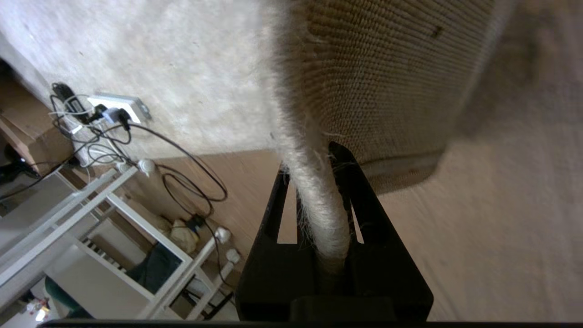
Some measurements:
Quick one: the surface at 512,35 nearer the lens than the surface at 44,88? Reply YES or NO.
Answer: YES.
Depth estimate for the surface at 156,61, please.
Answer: I'd say 56.6 centimetres.
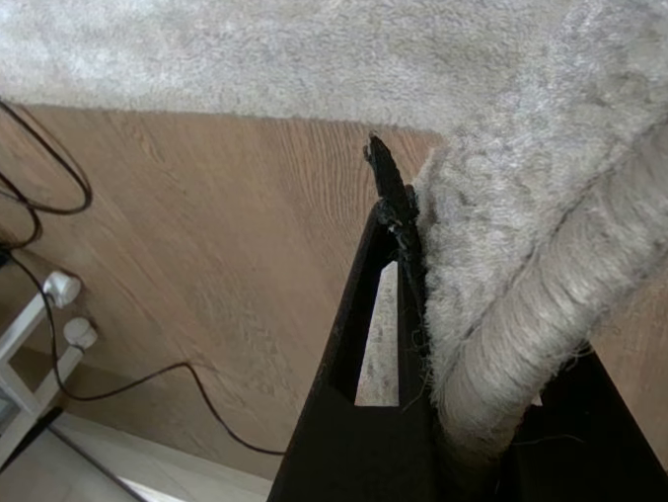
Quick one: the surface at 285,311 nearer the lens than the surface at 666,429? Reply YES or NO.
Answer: NO.
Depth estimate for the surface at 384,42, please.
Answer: I'd say 43.7 centimetres.
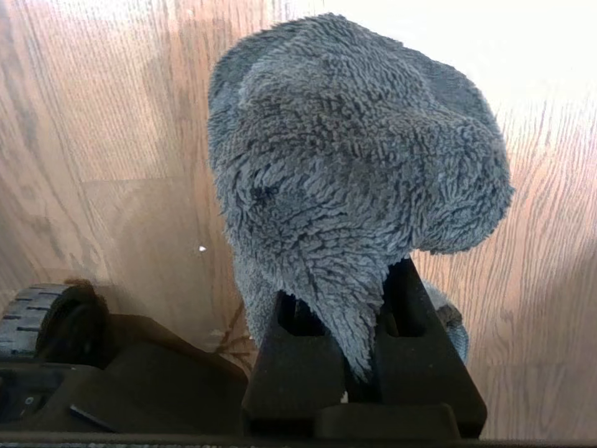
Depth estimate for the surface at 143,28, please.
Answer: I'd say 40.3 centimetres.
